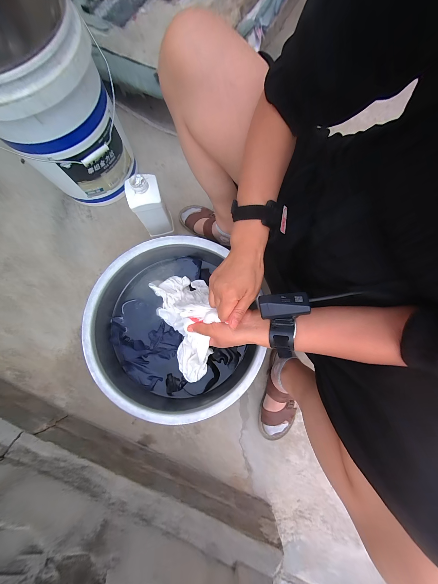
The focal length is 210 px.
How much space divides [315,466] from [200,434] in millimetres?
328

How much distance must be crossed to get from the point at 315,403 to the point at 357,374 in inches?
4.50

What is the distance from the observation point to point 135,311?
0.60 meters

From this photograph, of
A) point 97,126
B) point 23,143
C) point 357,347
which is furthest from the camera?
point 97,126

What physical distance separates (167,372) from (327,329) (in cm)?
42.6

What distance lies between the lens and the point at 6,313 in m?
0.66

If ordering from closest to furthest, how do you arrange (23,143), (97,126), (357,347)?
(357,347)
(23,143)
(97,126)

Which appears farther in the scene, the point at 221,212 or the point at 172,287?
the point at 172,287

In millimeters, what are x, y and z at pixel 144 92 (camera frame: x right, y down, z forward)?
(-258, -691, 718)

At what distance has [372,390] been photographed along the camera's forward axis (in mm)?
282

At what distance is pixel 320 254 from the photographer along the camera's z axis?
36.8cm

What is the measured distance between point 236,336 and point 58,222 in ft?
2.52

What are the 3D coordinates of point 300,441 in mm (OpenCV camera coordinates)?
(232, 424, 587)

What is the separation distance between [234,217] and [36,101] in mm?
442

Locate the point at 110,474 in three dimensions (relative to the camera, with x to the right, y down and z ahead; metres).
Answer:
(-0.246, 0.412, 0.469)

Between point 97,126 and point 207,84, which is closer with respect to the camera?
point 207,84

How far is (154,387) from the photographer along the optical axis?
54.6 cm

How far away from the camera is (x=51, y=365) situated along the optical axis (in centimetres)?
62.9

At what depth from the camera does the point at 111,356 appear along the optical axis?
55.7 centimetres

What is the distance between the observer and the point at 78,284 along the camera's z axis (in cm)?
67.2

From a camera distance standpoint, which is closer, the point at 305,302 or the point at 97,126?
the point at 305,302

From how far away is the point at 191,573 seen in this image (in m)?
0.37

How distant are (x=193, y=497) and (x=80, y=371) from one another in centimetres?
45.5
